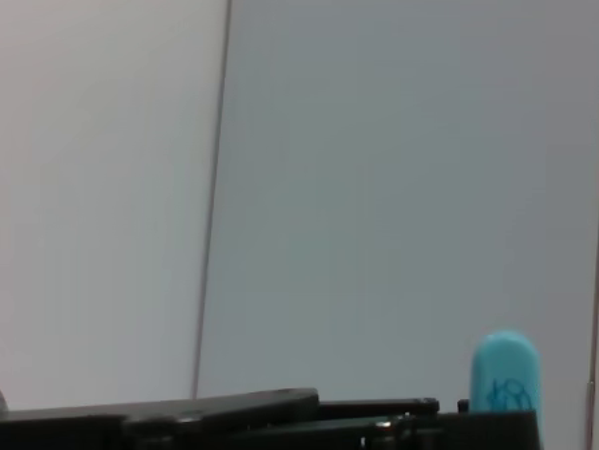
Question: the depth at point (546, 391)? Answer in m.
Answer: About 0.517 m

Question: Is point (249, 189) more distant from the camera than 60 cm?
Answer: Yes

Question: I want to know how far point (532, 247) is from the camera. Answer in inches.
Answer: About 21.2 in

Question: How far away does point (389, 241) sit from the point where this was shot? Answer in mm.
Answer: About 630 mm

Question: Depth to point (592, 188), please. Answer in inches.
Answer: About 20.2 in

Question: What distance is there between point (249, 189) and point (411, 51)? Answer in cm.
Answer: About 21.3 cm

